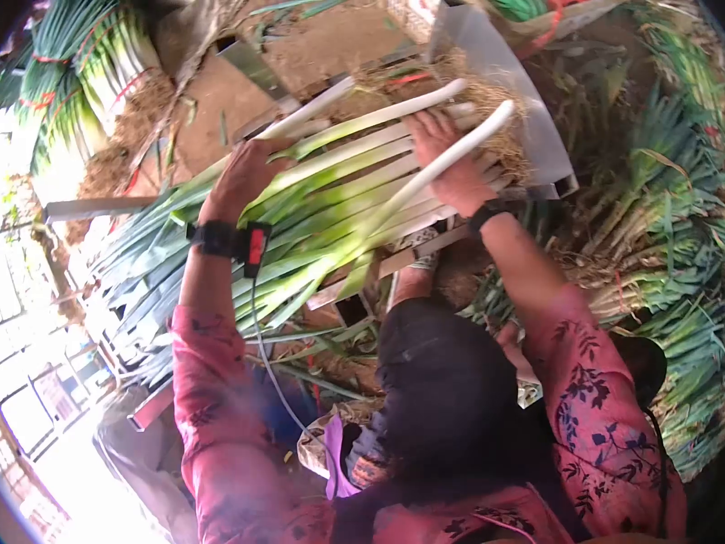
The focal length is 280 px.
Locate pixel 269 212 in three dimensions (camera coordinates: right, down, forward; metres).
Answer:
(-0.134, -0.085, 0.379)

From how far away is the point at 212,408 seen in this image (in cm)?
21.3

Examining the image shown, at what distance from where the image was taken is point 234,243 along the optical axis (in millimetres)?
293

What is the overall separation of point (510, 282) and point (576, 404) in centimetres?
16.7

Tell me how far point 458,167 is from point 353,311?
436 millimetres

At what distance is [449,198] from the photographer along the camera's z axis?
1.197ft

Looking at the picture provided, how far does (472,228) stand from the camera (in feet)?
1.129

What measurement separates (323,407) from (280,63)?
946 mm

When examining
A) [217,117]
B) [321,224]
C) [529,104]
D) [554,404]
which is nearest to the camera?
[554,404]

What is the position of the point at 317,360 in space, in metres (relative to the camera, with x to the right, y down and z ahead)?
(-0.120, 0.235, 0.704)

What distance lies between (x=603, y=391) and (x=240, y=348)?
375 millimetres

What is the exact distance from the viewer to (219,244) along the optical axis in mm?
272

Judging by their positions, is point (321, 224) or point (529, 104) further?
point (321, 224)

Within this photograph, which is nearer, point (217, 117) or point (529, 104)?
point (529, 104)

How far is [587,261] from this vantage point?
20.02 inches

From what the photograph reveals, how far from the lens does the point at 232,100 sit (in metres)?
0.561

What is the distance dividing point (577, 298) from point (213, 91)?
882mm

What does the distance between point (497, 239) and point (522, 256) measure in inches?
1.55

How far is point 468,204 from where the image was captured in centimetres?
36.3

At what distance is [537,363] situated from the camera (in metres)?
0.258

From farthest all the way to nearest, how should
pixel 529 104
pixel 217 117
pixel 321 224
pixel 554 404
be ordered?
pixel 217 117
pixel 321 224
pixel 529 104
pixel 554 404

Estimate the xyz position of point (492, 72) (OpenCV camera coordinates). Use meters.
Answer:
(0.177, -0.273, 0.278)

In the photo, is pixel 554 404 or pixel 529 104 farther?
pixel 529 104
